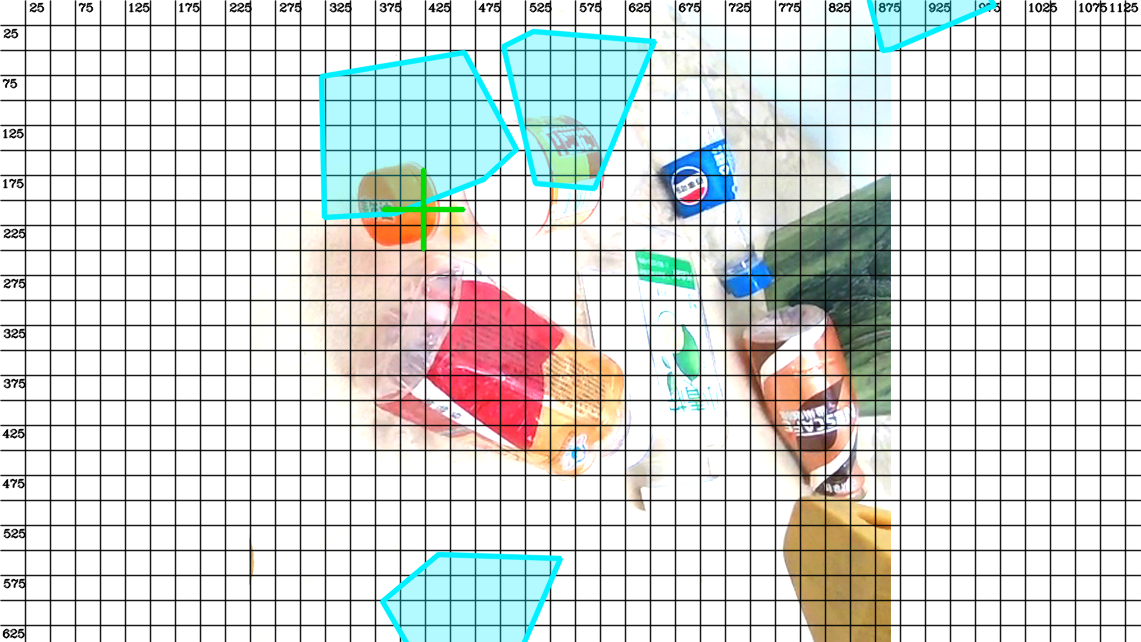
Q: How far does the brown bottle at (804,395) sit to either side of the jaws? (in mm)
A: 199 right
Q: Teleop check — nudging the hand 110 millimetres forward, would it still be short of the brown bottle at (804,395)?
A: yes
